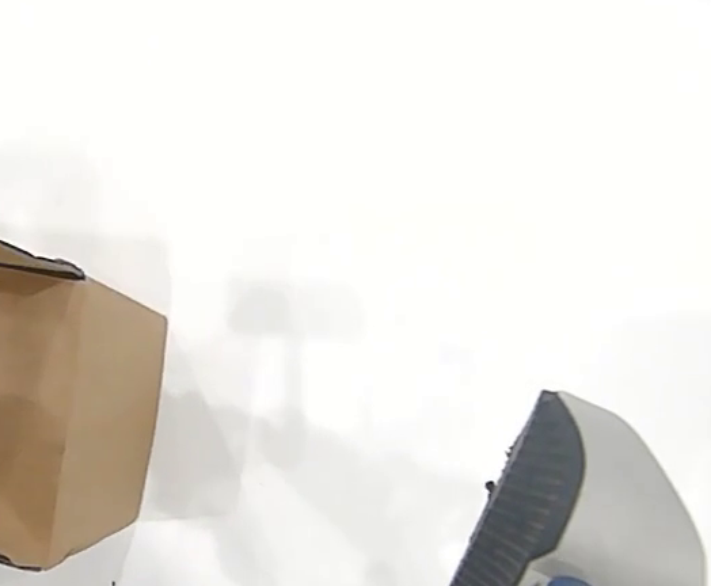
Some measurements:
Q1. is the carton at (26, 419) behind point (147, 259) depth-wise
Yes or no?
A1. no

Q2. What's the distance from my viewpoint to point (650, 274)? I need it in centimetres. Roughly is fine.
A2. It's 25 centimetres away.

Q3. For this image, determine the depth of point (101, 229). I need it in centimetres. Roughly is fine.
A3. Somewhere near 25 centimetres.

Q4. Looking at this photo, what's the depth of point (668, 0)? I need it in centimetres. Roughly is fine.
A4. Point (668, 0) sits about 27 centimetres away.

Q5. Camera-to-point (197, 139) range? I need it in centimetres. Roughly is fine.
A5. Somewhere near 26 centimetres.

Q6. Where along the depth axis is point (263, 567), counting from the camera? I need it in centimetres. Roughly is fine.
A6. Close to 23 centimetres.

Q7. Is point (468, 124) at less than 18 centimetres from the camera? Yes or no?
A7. no

